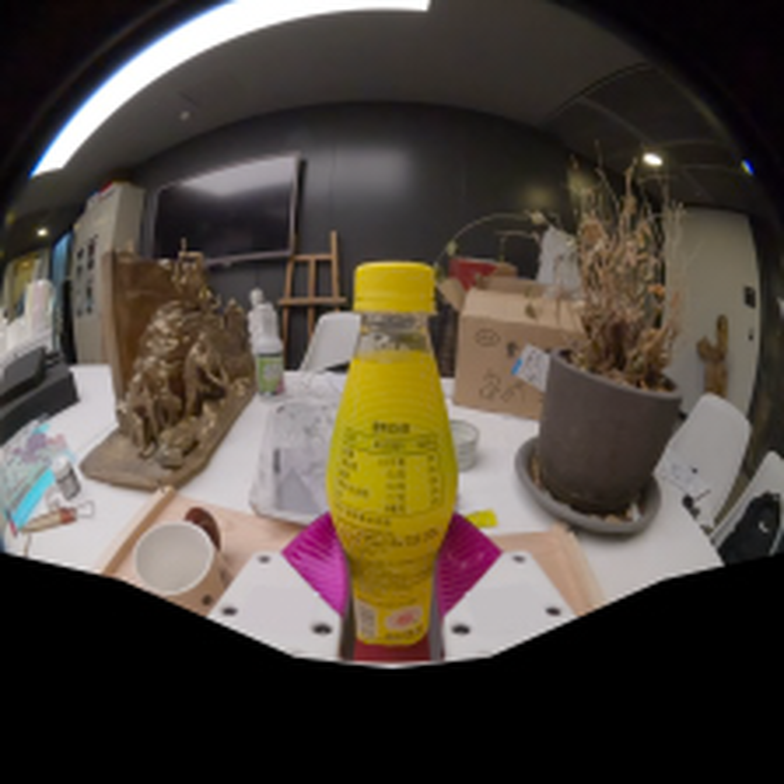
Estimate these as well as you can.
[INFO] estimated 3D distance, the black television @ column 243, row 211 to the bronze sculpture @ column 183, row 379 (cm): 212.4
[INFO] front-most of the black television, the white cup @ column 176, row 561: white cup
